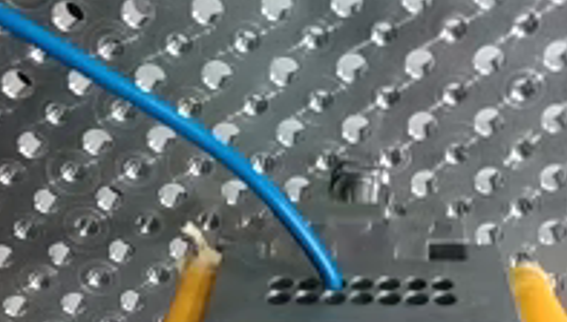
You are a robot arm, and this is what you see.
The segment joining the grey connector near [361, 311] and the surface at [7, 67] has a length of 18.2 cm.
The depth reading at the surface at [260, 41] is 25.1 cm.
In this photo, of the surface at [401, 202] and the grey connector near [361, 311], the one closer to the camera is the grey connector near [361, 311].
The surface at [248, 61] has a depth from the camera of 25.4 cm.
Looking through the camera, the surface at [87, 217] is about 28.4 cm away.
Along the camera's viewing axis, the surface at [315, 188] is 27.1 cm out.
